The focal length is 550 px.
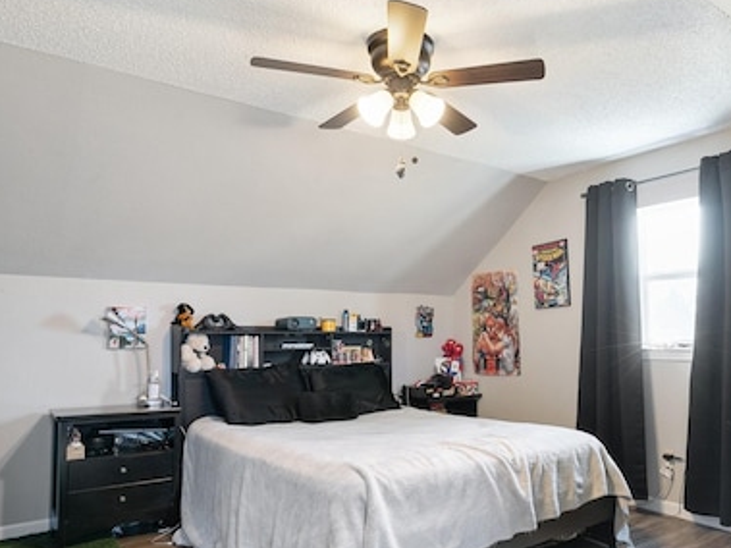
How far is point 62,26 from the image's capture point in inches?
104

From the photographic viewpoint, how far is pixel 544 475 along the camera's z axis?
2638 mm

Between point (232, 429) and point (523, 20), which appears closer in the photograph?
point (523, 20)

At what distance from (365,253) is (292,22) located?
246cm

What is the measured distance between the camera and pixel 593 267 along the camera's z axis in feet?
13.5

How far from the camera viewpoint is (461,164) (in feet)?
13.8

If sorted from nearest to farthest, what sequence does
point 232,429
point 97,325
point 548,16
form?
point 548,16 < point 232,429 < point 97,325

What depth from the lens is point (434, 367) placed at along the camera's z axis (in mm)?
5430

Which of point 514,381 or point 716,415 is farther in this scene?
point 514,381

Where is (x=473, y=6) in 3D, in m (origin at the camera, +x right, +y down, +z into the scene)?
(0.44, -1.05, 2.26)

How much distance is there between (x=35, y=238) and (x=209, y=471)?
1.77 metres

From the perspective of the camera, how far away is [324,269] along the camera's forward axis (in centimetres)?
478

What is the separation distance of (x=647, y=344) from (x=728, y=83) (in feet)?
6.24

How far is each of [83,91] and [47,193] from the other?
77cm

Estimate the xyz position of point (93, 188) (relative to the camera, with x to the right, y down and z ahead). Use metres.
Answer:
(-1.54, -0.48, 3.58)

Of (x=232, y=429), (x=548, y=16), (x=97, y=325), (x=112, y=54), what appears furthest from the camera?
(x=97, y=325)

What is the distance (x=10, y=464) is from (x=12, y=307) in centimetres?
99

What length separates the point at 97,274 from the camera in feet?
13.6

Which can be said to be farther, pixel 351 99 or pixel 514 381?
pixel 514 381

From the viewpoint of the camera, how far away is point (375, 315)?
522 centimetres

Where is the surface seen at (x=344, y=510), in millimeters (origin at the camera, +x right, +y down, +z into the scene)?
(-75, 927, 2132)

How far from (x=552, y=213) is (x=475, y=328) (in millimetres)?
1397

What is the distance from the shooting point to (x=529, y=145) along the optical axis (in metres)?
3.80
